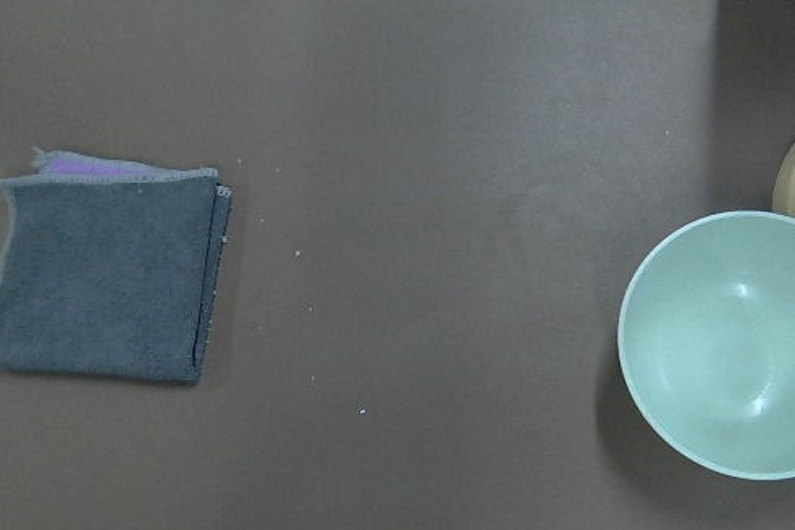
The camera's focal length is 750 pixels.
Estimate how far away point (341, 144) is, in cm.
45.3
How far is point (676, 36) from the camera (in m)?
0.462
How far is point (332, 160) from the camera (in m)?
0.451
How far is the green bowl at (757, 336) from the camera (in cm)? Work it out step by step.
Physical span ≈ 13.3 cm
Edge pixels: (756, 212), (756, 477)
Span in pixels = 477 - 212 = 265 px
Depth = focal length * physical span / span in pixels = 750 * 13.3 / 265 = 37.6 cm
